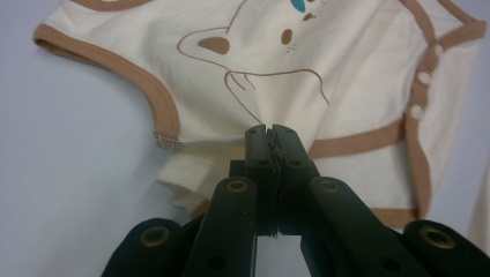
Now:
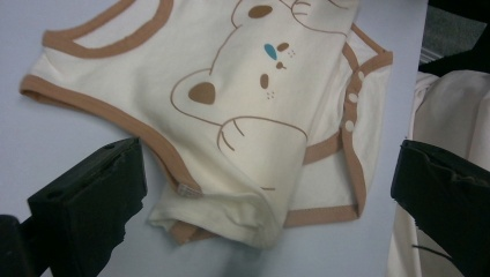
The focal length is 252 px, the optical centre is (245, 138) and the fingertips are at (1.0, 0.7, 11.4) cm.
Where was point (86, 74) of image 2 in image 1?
[97, 25]
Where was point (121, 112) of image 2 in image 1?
[125, 60]
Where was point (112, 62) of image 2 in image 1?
[125, 15]
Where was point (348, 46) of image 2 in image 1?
[424, 14]
